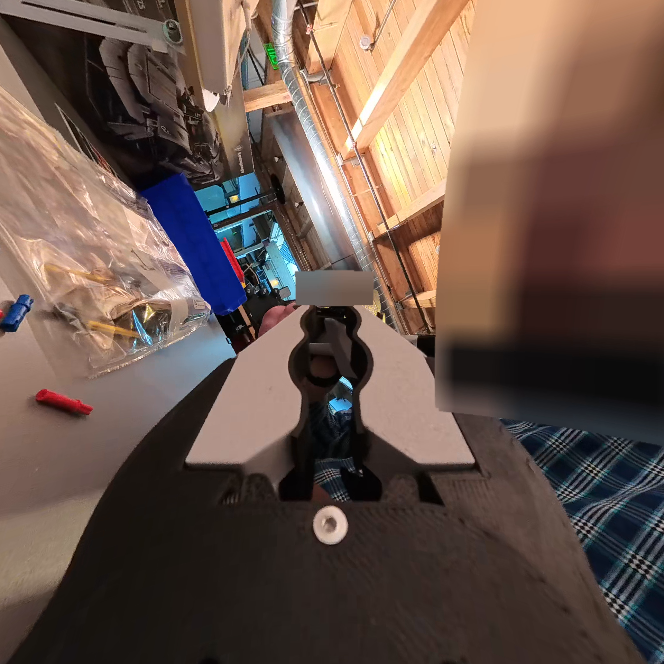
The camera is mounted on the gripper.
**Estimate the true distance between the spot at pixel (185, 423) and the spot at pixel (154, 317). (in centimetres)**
19.2 cm

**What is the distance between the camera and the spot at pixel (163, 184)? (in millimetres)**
564 mm

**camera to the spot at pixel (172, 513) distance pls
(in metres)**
0.054 m

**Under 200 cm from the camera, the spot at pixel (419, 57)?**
no

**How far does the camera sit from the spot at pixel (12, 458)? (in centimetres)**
9.5 cm

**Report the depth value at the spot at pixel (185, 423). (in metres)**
0.072 m

